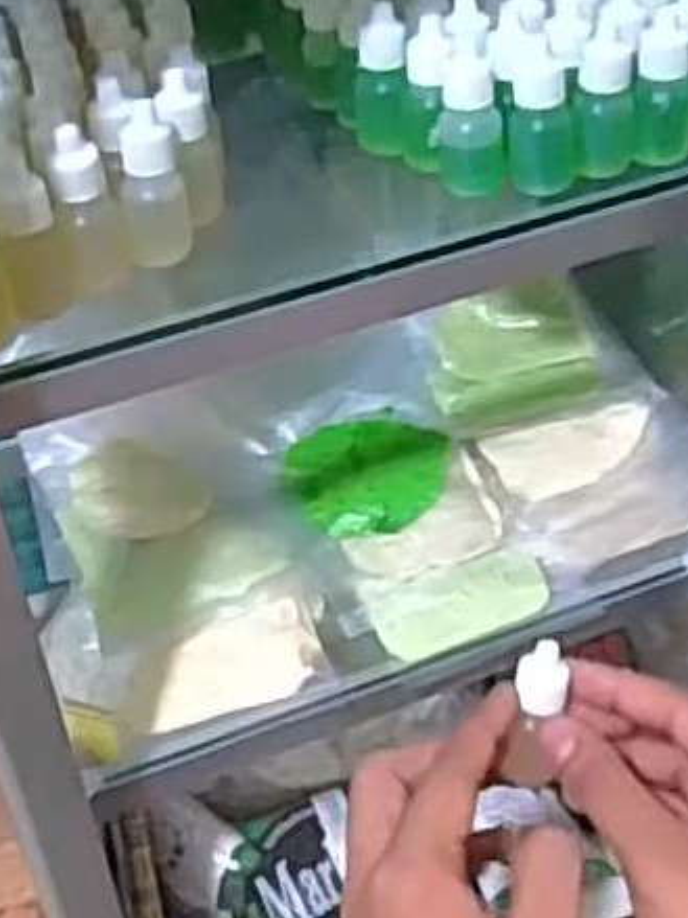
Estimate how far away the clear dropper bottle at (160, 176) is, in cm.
45.9
